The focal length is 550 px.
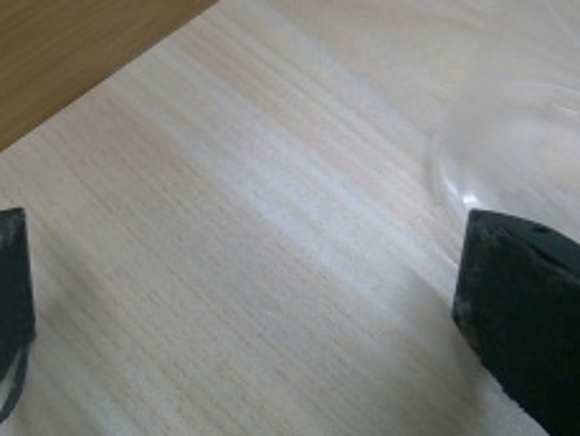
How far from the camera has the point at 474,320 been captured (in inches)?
3.66

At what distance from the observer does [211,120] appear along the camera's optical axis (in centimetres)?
12.2

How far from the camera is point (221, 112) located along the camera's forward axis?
0.124 m

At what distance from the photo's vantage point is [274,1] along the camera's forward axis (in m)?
0.143

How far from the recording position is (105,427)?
89 millimetres

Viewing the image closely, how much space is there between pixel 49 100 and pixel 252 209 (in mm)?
50

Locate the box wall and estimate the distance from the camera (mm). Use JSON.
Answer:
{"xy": [1, 13], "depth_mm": 89}

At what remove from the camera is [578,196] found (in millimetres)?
112

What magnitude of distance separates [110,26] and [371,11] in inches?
2.69

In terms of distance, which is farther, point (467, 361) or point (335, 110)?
point (335, 110)

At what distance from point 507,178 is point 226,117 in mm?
59

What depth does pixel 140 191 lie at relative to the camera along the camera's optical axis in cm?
11.1

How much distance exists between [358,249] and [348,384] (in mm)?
26

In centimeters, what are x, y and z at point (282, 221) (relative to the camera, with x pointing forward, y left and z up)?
(11.3, 0.2, -0.1)

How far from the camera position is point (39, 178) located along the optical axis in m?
0.109

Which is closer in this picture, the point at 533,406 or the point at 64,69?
the point at 533,406

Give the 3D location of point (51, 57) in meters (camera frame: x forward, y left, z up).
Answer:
(0.105, 0.048, 0.033)

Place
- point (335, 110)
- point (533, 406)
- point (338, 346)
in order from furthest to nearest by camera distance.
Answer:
point (335, 110)
point (338, 346)
point (533, 406)
